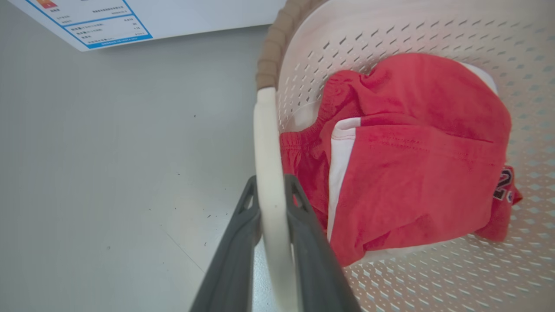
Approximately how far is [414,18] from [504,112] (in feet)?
0.38

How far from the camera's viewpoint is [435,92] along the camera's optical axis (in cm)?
18.6

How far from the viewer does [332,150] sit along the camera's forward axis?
0.18m

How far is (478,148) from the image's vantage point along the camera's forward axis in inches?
6.71

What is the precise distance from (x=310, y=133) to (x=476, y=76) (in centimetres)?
15.9

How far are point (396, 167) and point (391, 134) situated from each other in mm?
26

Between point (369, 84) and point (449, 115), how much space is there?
0.248 feet

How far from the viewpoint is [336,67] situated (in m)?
0.19

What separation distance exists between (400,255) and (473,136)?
0.13 metres

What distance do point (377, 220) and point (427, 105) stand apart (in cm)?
11.3

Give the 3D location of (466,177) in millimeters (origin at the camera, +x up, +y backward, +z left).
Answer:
(-24, -171, -158)

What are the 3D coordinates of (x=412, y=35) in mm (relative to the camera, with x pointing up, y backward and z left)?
(96, -175, -115)

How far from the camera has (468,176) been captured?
171mm

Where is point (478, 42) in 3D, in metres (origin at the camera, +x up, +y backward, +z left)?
(0.095, -0.180, -0.181)

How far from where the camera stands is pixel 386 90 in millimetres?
184

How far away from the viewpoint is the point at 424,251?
0.21m

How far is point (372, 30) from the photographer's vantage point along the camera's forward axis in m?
0.17

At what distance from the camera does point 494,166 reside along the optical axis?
0.17m
